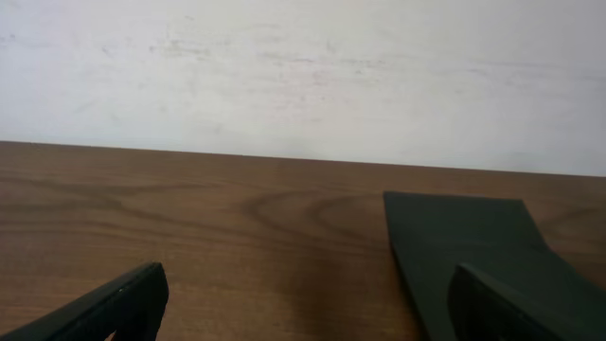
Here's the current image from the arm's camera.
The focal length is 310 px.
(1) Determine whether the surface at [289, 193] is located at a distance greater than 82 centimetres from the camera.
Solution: nope
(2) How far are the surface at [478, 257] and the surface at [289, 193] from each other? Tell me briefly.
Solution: About 25.0 centimetres, straight-line.
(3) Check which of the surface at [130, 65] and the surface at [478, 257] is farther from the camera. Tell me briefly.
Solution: The surface at [130, 65] is deeper.
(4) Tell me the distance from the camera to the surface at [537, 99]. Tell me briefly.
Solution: About 41.9 centimetres.
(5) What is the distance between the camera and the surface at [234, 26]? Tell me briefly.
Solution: The depth is 38.2 centimetres.
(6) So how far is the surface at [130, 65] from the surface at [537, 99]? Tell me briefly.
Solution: Straight line: 56.6 centimetres.
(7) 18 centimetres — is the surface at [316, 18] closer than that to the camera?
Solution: nope
